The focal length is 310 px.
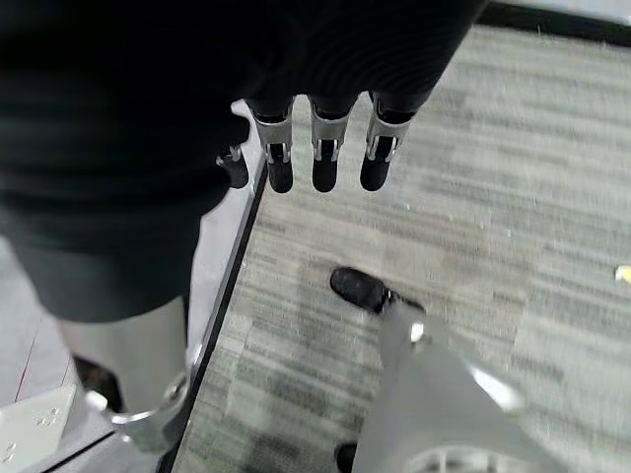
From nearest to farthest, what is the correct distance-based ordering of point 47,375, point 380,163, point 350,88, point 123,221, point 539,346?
point 123,221
point 350,88
point 380,163
point 47,375
point 539,346

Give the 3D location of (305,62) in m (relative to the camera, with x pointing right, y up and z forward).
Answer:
(0.001, 0.043, 0.071)

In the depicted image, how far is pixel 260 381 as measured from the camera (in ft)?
2.140

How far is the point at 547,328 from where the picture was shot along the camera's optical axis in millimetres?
573

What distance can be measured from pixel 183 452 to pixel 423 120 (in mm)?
857

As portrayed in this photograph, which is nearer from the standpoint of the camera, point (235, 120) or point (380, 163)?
point (235, 120)

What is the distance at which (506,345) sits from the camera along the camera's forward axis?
584 mm

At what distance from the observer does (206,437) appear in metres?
0.662

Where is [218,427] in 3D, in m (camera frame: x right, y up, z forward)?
(-0.171, -0.371, 0.660)

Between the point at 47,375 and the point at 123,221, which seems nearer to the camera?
the point at 123,221

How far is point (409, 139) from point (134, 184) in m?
0.683

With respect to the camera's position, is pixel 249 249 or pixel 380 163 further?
pixel 249 249

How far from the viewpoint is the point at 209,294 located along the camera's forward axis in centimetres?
59.3

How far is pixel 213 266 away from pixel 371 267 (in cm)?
31.2

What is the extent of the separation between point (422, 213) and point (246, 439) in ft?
1.923

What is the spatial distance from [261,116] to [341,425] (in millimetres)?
641

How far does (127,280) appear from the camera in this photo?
5.2 centimetres

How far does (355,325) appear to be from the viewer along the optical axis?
0.632 metres

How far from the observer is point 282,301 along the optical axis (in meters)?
0.659

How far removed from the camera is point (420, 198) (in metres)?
0.632

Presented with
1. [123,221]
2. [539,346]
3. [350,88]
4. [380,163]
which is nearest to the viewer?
[123,221]

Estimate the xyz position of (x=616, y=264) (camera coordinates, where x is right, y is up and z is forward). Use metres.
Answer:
(0.573, -0.025, 0.560)

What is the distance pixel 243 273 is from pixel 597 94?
30.59 inches
